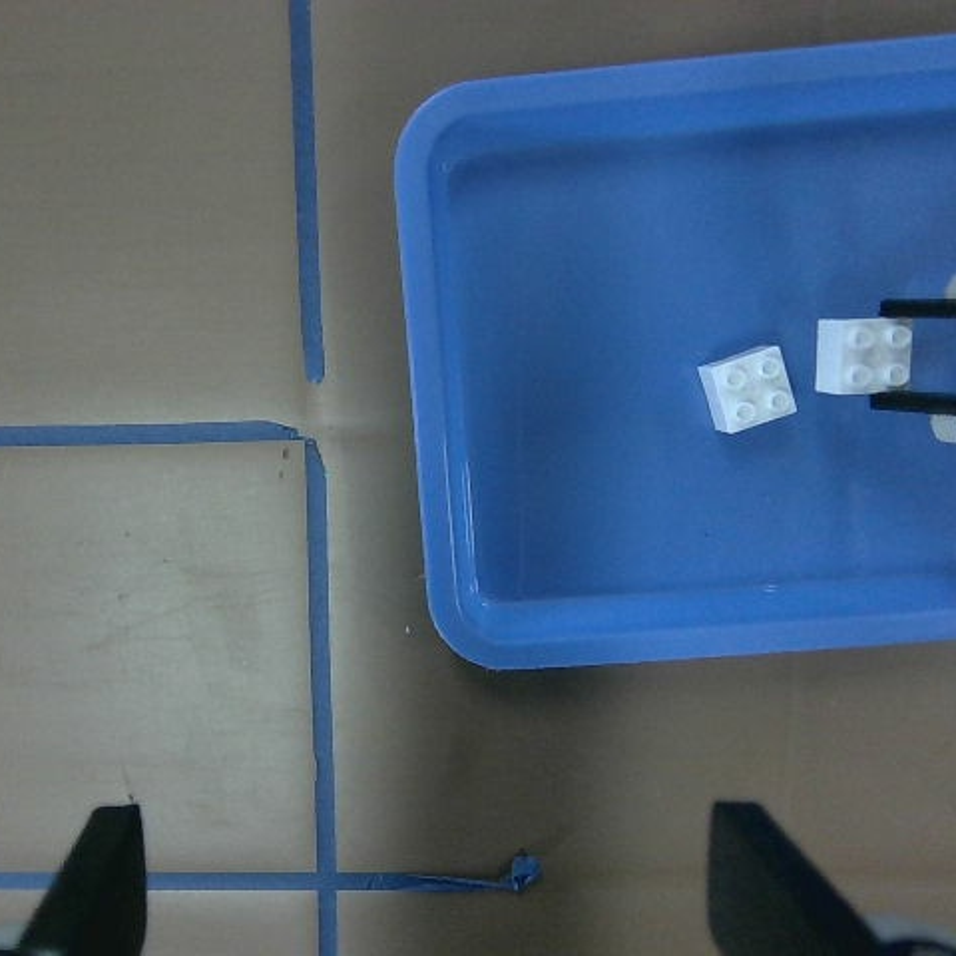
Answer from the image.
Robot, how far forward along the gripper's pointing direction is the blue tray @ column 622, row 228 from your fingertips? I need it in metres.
0.292 m.
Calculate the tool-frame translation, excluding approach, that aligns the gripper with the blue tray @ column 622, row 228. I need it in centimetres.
Go 11.2 cm right and 14.8 cm up.
